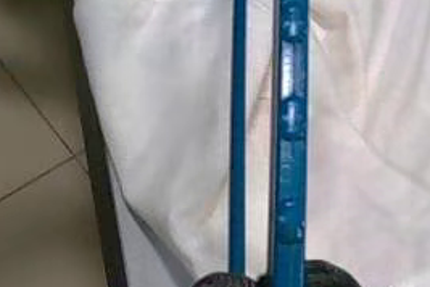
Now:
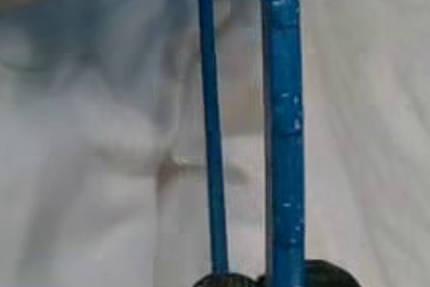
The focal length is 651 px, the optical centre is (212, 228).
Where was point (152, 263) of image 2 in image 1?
out of view
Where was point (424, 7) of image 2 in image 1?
out of view
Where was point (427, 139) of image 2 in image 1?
out of view
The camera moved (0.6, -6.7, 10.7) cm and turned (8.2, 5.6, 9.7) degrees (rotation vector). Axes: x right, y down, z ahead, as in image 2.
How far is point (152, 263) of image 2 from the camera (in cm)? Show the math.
Same point in image 1: out of view, so can't triangulate
Estimated depth ≈ 17.3 cm
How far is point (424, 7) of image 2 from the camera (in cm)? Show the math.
Same point in image 1: out of view, so can't triangulate
Estimated depth ≈ 38.1 cm
